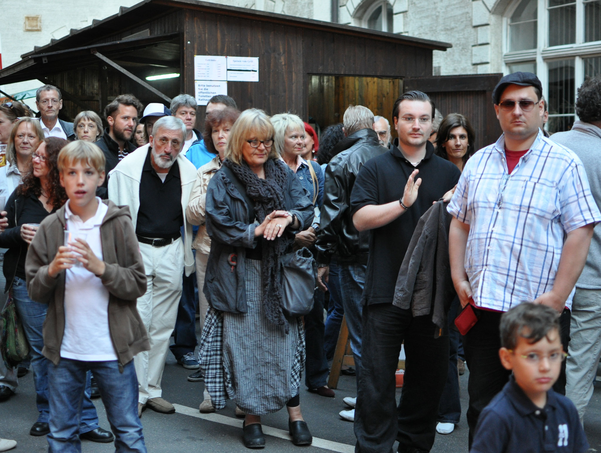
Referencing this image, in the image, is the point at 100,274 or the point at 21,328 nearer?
the point at 100,274

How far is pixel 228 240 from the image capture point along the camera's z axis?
13.0 ft

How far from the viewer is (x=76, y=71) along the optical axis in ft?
43.7

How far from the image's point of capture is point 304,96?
397 inches

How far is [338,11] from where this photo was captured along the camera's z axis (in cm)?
1658

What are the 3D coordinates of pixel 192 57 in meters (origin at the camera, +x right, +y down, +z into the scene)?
(-1.45, -2.27, 8.91)

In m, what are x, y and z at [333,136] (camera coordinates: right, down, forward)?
(0.30, -0.81, 5.98)

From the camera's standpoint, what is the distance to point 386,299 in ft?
11.6

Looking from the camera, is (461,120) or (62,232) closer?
(62,232)

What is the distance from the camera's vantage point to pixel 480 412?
117 inches

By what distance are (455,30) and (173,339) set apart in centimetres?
966

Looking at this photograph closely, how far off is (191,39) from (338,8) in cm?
856

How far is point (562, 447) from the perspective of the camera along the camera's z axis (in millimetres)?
2270

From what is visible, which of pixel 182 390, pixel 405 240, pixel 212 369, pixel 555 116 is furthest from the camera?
pixel 555 116

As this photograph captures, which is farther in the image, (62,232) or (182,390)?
(182,390)

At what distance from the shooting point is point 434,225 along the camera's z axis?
11.1 ft

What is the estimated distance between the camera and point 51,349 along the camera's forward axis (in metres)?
3.12

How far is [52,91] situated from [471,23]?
8922mm

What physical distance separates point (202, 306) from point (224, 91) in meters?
5.10

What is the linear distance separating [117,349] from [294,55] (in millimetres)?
7515

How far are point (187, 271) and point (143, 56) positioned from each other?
663 centimetres

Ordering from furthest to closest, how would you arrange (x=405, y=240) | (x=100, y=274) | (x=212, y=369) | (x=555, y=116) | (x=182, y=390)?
1. (x=555, y=116)
2. (x=182, y=390)
3. (x=212, y=369)
4. (x=405, y=240)
5. (x=100, y=274)

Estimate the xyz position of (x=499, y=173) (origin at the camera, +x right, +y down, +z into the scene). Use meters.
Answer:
(0.89, -0.23, 2.96)
